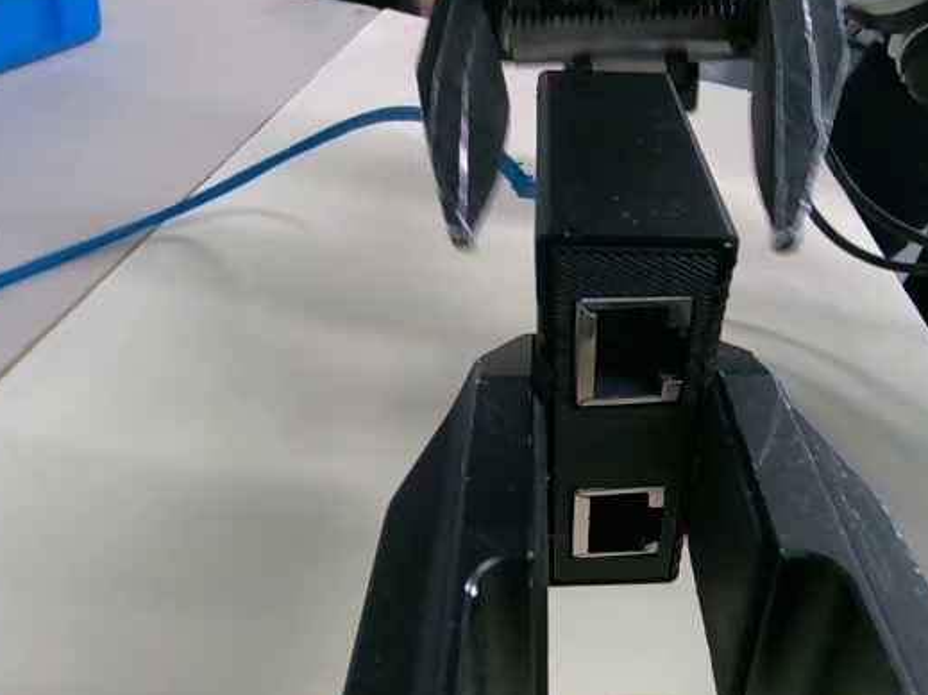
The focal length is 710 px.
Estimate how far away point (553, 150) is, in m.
0.08
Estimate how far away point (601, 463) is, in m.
0.08
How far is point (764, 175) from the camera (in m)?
0.12
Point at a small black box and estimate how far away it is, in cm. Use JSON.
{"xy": [637, 240], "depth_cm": 6.8}
